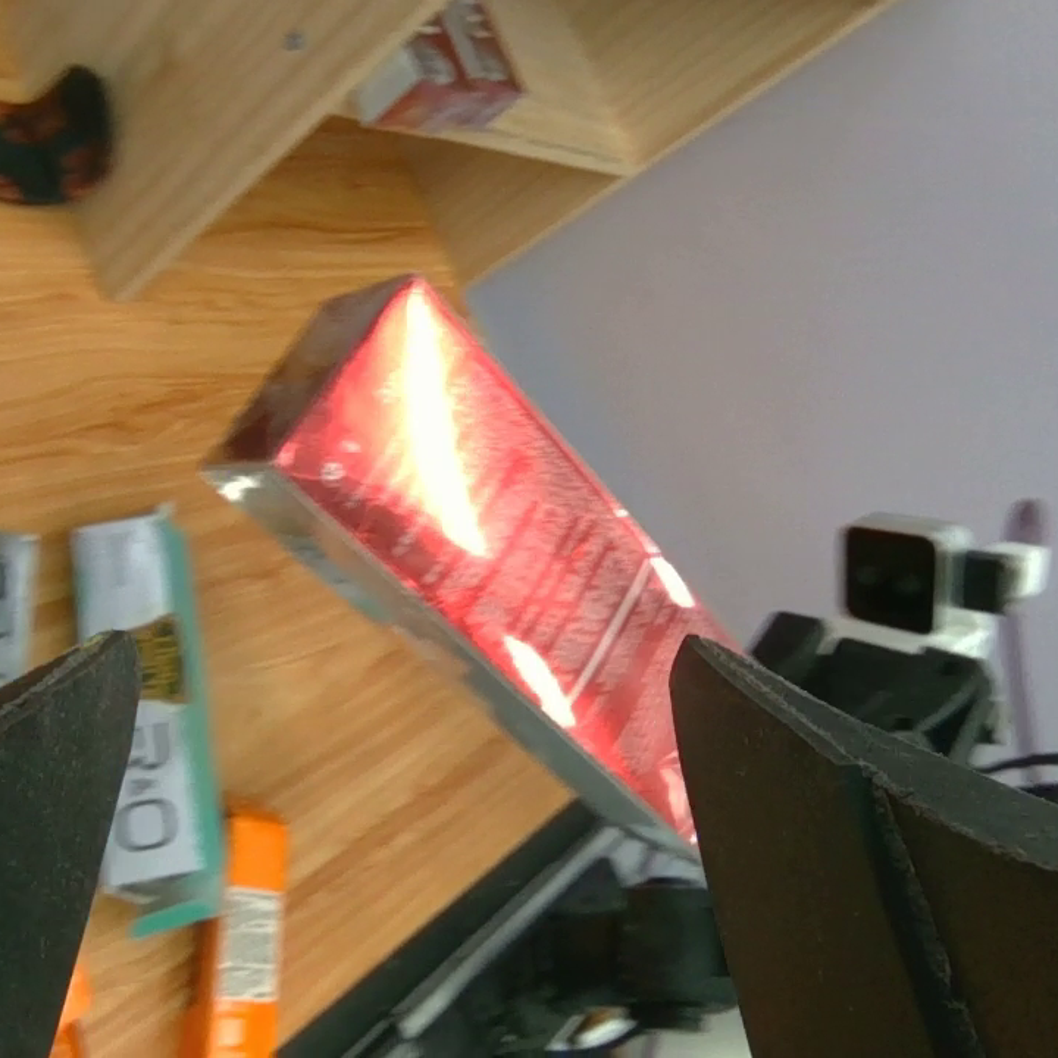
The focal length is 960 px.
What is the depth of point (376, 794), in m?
0.624
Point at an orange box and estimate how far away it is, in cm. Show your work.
Location: (241, 938)
Edge pixels: (203, 930), (281, 944)
Apparent span = sqrt((281 - 203)^2 + (944 - 930)^2) = 79 px
Physical span: about 4.2 cm
Distance from the camera = focal length * physical span / apparent span = 960 * 4.2 / 79 = 51.0 cm
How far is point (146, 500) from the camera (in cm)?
57.8
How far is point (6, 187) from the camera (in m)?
0.573
